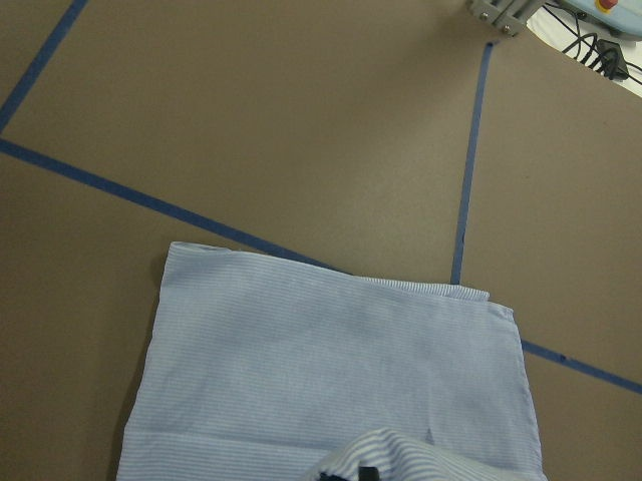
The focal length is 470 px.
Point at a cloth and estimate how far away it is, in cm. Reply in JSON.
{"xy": [279, 360], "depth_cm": 35.5}
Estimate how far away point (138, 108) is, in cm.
38.9
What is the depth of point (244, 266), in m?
0.362
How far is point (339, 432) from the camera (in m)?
0.354
